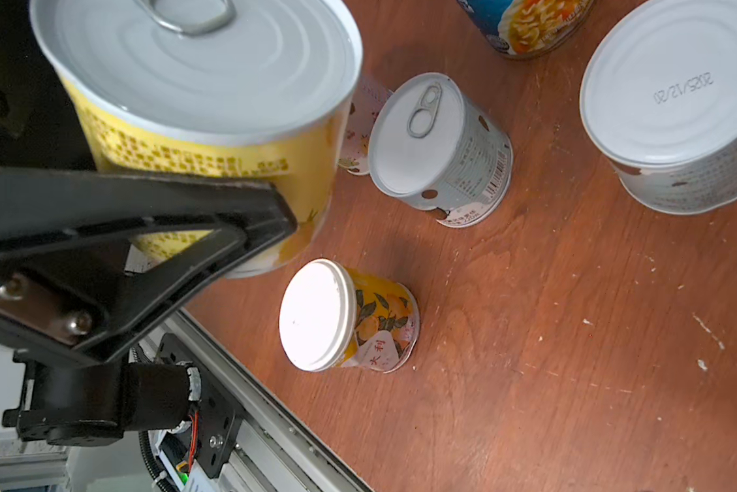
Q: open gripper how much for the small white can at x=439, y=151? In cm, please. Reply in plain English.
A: Around 9.6cm across.
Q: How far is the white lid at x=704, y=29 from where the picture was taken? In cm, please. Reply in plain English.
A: Looks like 17.9cm.
